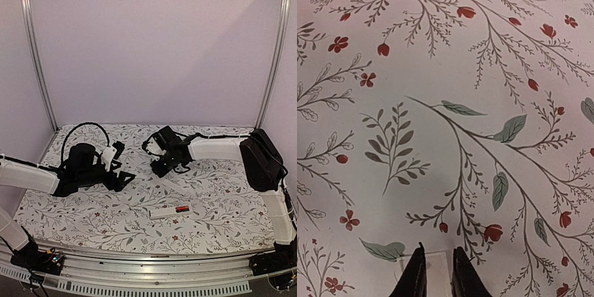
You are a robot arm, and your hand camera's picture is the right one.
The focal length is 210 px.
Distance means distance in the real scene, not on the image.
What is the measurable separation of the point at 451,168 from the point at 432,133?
2.4 cm

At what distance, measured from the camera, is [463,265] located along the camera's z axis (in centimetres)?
7.5

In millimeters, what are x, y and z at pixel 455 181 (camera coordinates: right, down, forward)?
(6, 19, 123)

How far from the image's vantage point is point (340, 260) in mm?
109

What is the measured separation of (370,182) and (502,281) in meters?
0.105

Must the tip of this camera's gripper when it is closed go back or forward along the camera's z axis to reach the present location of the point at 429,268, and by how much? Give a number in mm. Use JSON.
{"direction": "back", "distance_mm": 20}

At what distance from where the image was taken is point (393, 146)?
12.5 cm

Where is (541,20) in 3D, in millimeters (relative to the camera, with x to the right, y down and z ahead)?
(88, -115, 153)

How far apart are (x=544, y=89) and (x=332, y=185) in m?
0.159

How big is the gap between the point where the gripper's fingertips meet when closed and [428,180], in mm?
44

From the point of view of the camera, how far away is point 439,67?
0.136 m

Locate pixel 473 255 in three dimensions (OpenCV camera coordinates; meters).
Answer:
(0.018, 0.064, 0.116)

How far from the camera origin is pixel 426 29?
142 mm

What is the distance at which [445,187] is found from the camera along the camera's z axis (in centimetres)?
12.2

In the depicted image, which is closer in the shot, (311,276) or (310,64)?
(311,276)

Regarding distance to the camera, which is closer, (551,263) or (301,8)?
(551,263)

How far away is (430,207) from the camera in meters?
0.120

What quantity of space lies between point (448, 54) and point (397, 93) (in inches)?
1.78

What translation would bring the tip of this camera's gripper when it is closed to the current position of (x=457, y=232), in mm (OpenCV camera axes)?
(10, -2, 24)

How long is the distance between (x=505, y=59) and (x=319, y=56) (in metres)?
0.142

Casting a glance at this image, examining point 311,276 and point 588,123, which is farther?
point 588,123

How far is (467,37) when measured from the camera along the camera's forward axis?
0.143 m

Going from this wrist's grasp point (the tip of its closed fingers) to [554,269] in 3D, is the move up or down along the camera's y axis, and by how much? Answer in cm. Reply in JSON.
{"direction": "down", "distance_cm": 3.1}

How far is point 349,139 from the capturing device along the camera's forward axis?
124 millimetres

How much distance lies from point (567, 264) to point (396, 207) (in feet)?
0.409
